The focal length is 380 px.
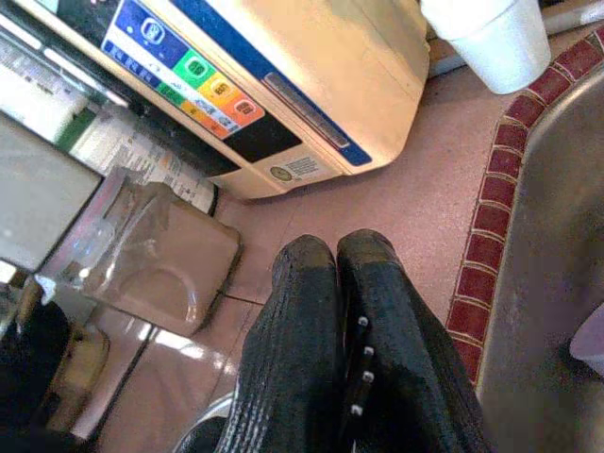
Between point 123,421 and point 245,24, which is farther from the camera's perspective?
point 123,421

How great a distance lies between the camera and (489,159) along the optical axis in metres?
0.22

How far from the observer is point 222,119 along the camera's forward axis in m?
0.27

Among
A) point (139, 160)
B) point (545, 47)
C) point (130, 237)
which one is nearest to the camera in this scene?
point (545, 47)

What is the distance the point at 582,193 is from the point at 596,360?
0.305 ft

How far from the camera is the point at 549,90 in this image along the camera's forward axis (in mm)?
218

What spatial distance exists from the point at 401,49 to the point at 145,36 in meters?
0.16

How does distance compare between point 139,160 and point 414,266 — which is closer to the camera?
point 414,266

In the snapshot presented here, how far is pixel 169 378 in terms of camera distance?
369 mm

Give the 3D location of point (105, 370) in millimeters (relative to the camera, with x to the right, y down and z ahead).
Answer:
(-262, 202, 507)

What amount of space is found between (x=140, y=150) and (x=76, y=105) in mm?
84

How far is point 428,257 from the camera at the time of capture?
216 millimetres

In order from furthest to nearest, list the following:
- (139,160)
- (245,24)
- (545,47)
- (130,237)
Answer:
(139,160) → (130,237) → (545,47) → (245,24)

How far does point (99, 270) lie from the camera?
30.2 centimetres

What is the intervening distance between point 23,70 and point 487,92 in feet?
1.57

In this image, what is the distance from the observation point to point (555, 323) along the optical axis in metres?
0.21

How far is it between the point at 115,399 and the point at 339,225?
1.151 feet

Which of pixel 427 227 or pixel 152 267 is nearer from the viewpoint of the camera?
pixel 427 227

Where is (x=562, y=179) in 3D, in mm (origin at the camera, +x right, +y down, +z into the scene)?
(154, -24, 221)

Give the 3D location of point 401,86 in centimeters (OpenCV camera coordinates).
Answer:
(6.7, -8.9, 24.9)

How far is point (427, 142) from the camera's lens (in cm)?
26.5

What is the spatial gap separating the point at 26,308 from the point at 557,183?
541mm

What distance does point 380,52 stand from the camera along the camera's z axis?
0.786ft
